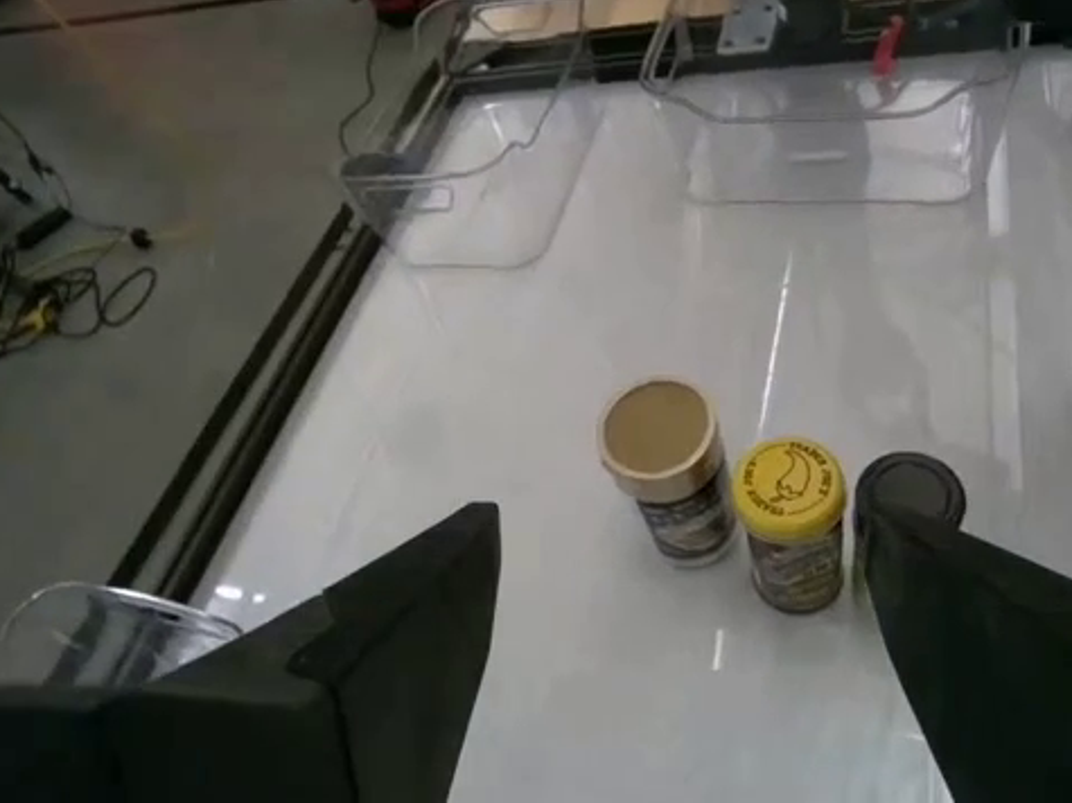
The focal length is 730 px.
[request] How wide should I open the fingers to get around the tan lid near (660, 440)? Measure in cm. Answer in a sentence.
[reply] The breadth of the tan lid near (660, 440) is about 5.8 cm.
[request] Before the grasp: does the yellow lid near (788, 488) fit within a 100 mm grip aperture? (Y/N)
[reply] Y
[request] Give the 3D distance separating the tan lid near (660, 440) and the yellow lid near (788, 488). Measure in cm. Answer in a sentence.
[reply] Measured point to point, the tan lid near (660, 440) and the yellow lid near (788, 488) are 6.5 cm apart.
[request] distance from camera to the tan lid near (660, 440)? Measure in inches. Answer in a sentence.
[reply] From where the picture was taken, the tan lid near (660, 440) is about 13.7 in away.
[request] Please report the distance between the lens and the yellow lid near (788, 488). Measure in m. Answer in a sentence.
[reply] Measured from the camera, the yellow lid near (788, 488) is 0.317 m away.
